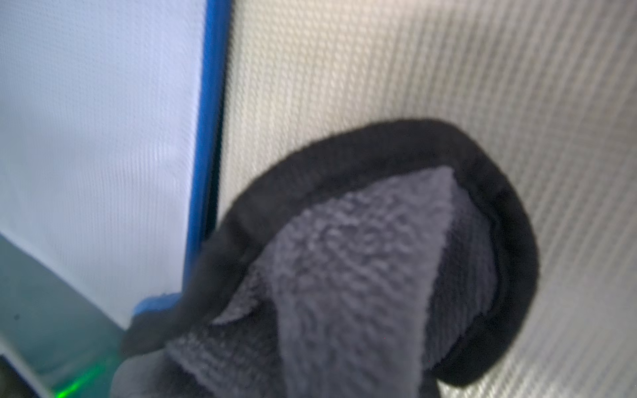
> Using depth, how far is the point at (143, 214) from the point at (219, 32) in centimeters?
8.6 centimetres.
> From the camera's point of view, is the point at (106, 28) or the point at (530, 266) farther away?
The point at (106, 28).
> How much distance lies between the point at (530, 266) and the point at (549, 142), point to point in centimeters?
3.5 centimetres.
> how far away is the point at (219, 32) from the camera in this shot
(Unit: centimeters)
8.0 centimetres.
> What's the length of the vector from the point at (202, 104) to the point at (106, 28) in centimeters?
5.5 centimetres.
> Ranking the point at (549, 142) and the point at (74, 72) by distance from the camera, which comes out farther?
The point at (74, 72).
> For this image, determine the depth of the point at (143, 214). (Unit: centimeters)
10.9 centimetres.
